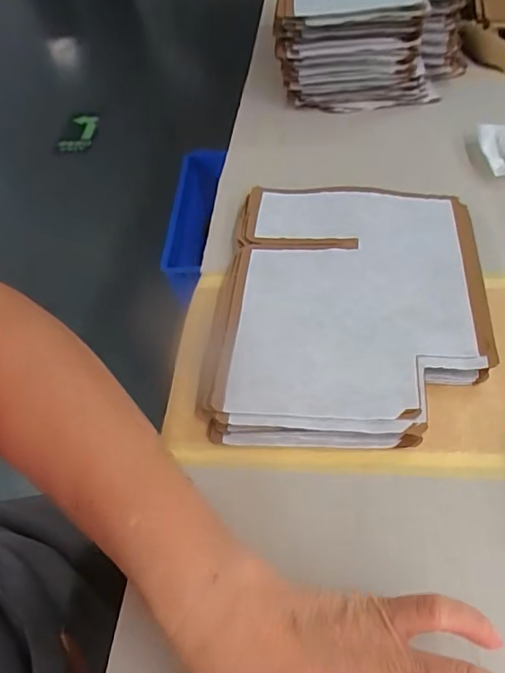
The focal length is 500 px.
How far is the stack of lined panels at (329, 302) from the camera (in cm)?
39.9
